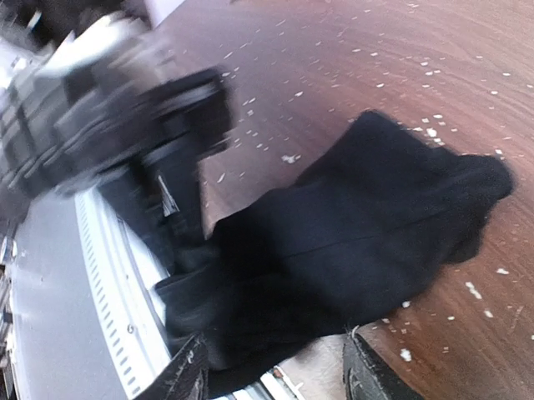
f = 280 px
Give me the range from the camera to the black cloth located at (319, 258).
15.4 cm

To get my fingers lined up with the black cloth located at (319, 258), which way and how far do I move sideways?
Right: 2.6 cm

